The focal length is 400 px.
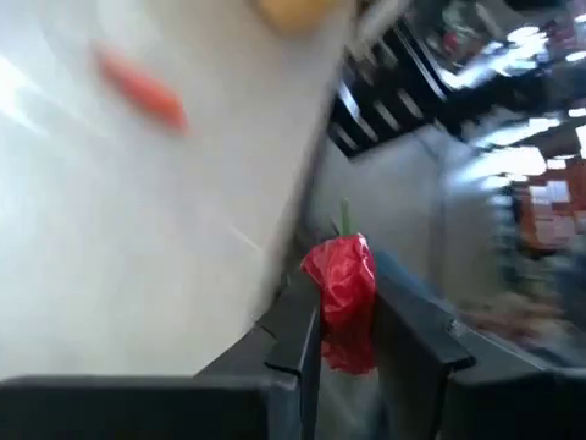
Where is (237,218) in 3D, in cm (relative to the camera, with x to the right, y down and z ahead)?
(-3.7, -0.1, 26.3)

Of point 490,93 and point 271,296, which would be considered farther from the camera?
point 490,93

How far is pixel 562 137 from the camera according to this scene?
2.178m

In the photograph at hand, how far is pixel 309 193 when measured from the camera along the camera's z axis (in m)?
0.326

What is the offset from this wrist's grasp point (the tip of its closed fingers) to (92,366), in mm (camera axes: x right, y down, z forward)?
(-104, 46, 70)

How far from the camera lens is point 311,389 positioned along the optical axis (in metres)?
0.073

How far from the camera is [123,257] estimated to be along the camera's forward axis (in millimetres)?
204

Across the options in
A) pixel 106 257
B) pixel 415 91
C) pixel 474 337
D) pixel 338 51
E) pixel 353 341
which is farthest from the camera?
pixel 415 91

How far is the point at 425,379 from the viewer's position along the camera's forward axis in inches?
2.36

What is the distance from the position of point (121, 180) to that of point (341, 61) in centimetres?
29.3

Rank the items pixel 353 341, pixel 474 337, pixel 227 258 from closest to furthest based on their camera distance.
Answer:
pixel 474 337 → pixel 353 341 → pixel 227 258

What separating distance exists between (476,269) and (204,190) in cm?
240.4

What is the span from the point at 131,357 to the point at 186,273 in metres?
0.053

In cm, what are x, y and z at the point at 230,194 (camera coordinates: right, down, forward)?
(-4.2, -1.7, 26.5)

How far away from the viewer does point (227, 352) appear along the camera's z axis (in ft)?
0.209

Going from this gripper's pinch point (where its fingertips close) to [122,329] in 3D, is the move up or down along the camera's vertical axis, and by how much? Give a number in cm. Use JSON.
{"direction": "down", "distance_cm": 3.3}

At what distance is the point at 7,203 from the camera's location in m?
0.175

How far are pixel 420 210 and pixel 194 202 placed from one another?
1956mm

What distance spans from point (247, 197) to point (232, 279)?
59mm

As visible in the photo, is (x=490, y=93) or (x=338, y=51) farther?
(x=490, y=93)

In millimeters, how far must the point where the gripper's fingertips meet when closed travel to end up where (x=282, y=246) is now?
176

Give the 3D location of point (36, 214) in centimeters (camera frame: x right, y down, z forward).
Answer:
(-11.7, -0.2, 18.1)

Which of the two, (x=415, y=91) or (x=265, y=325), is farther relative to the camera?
(x=415, y=91)

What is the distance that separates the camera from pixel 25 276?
171mm

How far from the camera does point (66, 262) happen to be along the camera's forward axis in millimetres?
184

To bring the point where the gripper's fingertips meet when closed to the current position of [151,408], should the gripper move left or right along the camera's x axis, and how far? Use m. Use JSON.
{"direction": "left", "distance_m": 0.026}

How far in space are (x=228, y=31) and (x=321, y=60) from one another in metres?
0.116
